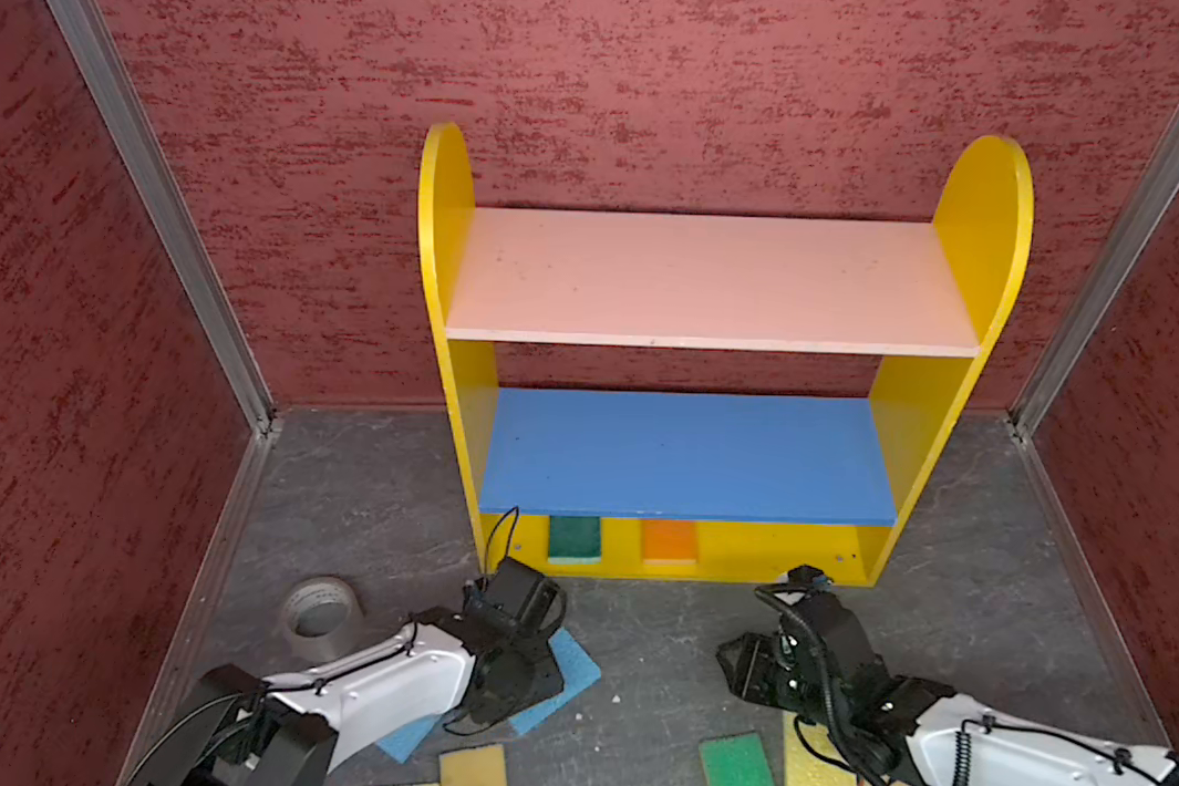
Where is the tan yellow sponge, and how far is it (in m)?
(474, 784), 0.858 m
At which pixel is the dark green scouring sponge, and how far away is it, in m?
(575, 540), 1.056 m
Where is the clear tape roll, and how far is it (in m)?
(316, 608), 1.011 m
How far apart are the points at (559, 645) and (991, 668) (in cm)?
52.4
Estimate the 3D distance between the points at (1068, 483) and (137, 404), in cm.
127.1
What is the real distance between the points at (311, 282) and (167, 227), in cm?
17.9
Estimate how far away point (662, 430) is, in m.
1.045
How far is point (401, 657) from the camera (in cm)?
59.0
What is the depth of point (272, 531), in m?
1.100
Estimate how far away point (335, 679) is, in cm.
53.1
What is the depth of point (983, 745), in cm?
56.7
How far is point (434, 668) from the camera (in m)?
0.608
